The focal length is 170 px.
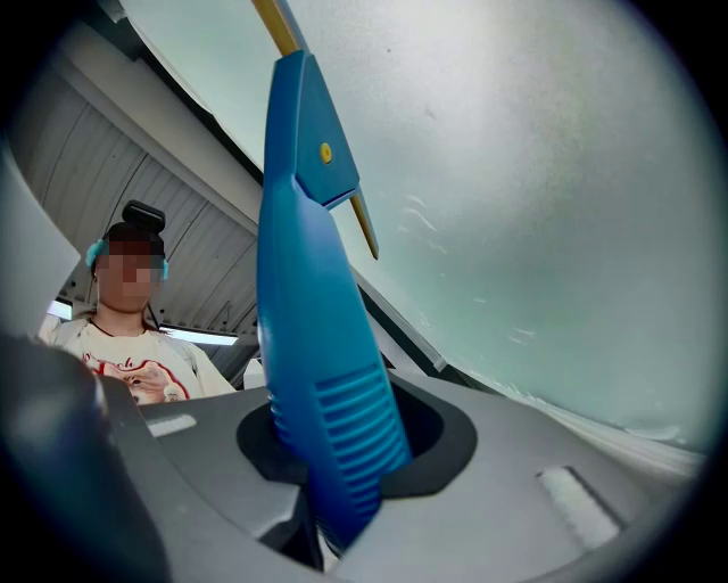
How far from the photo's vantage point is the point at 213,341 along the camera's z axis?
1.867 m

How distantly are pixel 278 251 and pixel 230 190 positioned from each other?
1.658 m

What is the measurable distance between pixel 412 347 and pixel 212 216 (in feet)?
6.673

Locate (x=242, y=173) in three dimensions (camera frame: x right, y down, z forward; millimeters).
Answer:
(-954, -892, 1082)

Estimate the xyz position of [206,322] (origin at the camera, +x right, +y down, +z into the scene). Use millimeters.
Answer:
(-2284, 573, 2000)

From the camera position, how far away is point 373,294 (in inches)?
37.34

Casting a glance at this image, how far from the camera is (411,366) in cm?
157.9

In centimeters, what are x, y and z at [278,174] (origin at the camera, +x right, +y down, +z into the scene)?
(-3.6, -4.7, 6.3)

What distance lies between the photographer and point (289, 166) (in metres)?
0.062

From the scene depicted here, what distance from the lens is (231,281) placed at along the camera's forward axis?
195.2 centimetres

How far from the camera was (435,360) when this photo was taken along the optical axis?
766mm

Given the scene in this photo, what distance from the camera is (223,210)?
1221mm

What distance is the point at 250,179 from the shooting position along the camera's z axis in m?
1.162

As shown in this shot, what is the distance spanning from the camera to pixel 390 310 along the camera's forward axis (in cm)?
89.6

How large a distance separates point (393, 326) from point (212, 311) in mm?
2539
